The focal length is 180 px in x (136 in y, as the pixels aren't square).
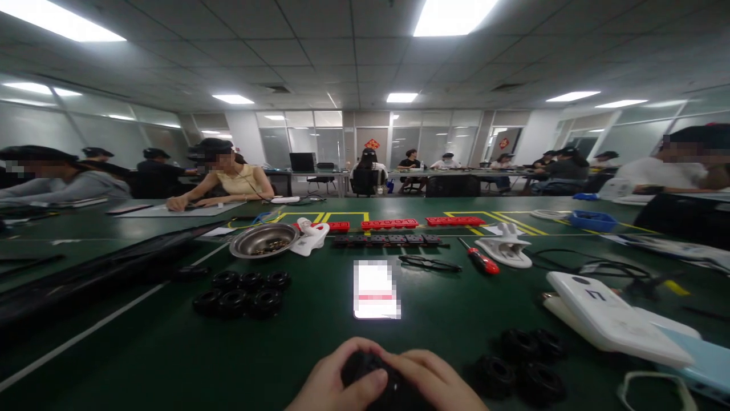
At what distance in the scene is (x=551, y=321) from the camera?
0.905 feet

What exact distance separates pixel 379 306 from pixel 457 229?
527mm

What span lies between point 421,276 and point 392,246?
0.466 ft

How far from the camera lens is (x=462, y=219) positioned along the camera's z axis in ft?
2.085

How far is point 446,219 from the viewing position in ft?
2.049

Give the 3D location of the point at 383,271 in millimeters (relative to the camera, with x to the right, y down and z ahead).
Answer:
(46, 185, 393)

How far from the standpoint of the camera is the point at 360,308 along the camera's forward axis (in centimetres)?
29.7

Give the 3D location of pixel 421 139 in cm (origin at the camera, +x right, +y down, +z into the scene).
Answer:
(177.6, -276.5, 536.0)

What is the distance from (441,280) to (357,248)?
9.08 inches

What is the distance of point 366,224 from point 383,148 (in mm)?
5332

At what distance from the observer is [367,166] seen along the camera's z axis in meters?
2.384

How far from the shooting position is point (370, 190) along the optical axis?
2.705 m

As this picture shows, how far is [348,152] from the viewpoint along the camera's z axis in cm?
511.6

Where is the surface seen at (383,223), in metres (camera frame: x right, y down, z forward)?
(0.073, 0.068, 0.608)

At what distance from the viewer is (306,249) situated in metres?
0.478

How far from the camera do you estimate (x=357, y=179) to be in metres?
2.612

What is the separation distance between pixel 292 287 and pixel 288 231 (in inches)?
9.03
